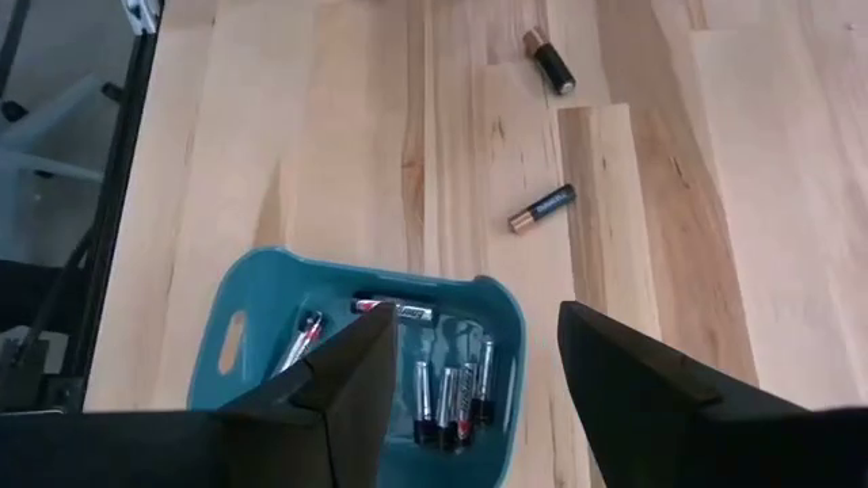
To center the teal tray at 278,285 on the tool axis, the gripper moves 103mm left and 52mm down.
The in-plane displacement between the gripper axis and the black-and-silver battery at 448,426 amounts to 7mm left and 117mm down.
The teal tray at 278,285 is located 174mm from the end effector's fingertips.
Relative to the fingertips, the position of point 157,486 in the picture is lower.
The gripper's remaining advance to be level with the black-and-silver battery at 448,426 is 90mm.
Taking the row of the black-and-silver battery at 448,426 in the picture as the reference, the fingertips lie above it.
